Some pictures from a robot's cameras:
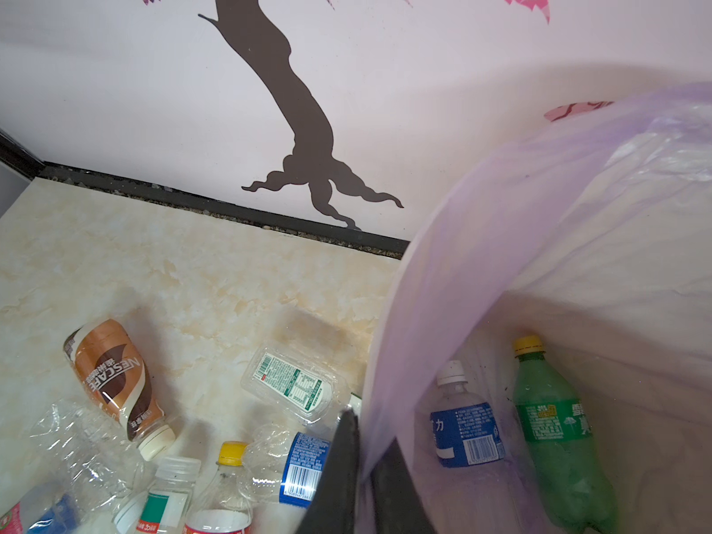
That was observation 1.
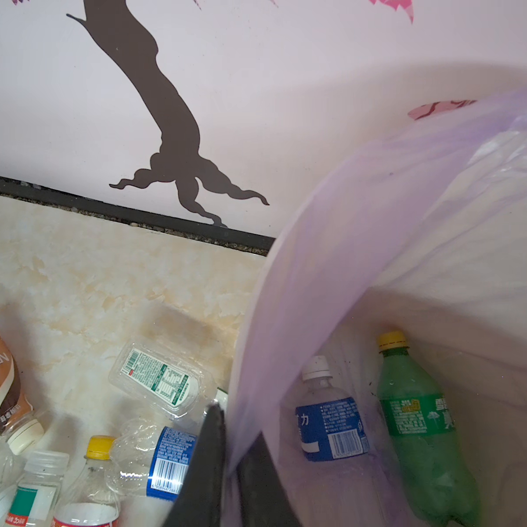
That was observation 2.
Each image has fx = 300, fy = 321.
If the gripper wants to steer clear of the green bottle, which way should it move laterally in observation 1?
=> Left
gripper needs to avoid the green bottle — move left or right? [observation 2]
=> Left
